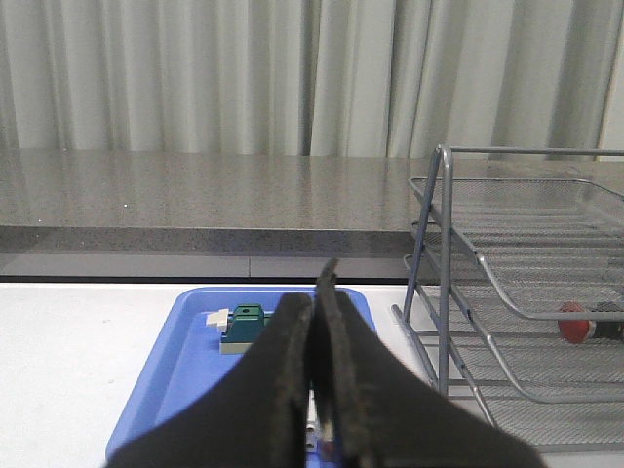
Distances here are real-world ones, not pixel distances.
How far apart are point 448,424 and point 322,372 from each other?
1.90 inches

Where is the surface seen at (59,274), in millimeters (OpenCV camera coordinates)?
(-393, 93, 754)

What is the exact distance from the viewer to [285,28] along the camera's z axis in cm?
108.7

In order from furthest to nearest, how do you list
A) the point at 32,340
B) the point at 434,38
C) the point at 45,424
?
the point at 434,38
the point at 32,340
the point at 45,424

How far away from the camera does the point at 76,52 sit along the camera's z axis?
1122 mm

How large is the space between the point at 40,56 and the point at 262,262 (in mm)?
821

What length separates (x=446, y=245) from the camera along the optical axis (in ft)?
1.536

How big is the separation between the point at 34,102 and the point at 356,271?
36.09 inches

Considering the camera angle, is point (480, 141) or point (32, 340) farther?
point (480, 141)

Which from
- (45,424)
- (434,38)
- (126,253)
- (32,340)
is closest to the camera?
(45,424)

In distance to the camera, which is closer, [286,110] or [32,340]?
[32,340]

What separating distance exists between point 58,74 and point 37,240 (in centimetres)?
59.1

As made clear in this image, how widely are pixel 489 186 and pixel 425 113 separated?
502 millimetres

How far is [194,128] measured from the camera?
115.0 centimetres

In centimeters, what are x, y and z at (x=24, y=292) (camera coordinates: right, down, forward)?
(-41.7, 11.4, 70.4)

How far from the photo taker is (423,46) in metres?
1.115

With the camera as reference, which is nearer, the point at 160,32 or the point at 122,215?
the point at 122,215

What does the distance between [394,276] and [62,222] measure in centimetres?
52.3

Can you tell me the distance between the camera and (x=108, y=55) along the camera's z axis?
114.7 cm

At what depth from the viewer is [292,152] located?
1.177 metres

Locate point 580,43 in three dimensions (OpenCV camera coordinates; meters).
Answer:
(0.642, -0.410, 1.163)

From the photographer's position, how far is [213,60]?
3.709 ft

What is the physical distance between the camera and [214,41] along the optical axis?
3.673ft
